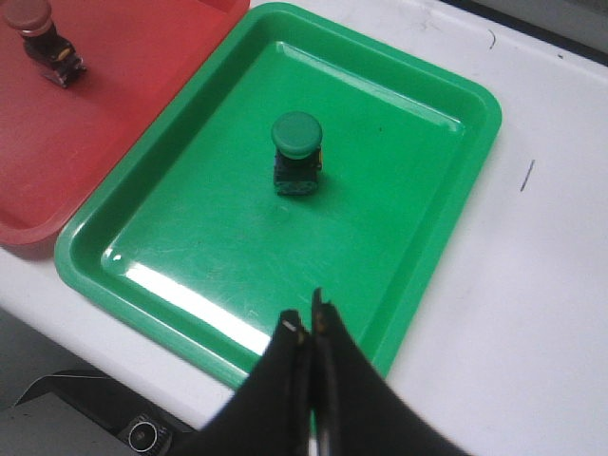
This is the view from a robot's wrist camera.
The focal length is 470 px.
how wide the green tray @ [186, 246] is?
Best guess: 25.5 cm.

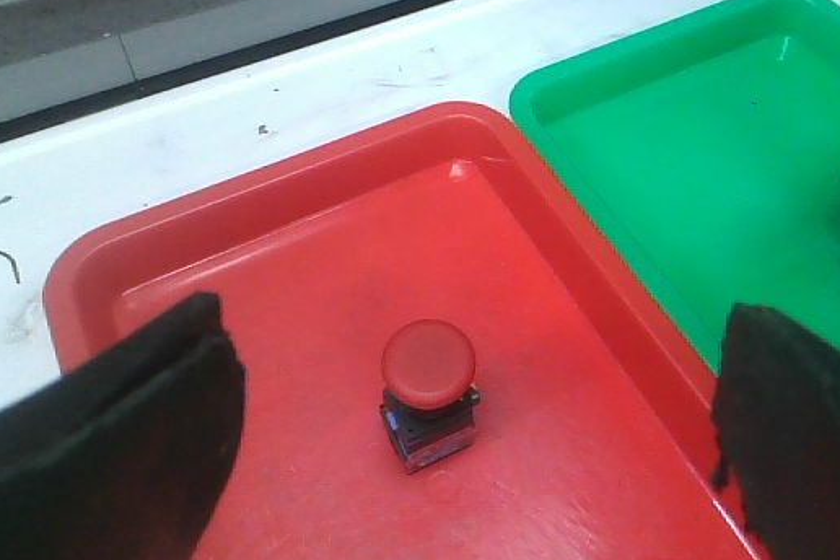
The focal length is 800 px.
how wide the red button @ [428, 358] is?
Best guess: 3.7 cm.

